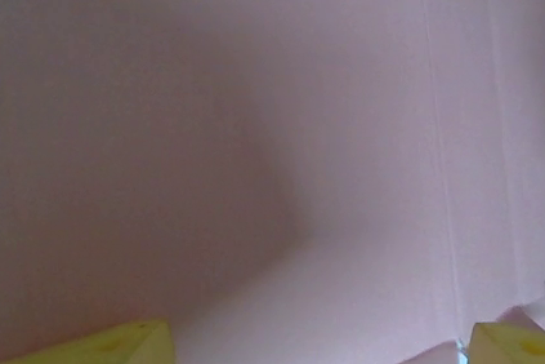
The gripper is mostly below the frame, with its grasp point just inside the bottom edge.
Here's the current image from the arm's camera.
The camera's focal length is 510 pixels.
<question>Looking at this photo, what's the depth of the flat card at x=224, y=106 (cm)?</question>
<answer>13.1 cm.</answer>
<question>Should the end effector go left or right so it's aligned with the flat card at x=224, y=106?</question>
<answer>Left.</answer>
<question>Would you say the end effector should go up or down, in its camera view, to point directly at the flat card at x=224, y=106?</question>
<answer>Up.</answer>
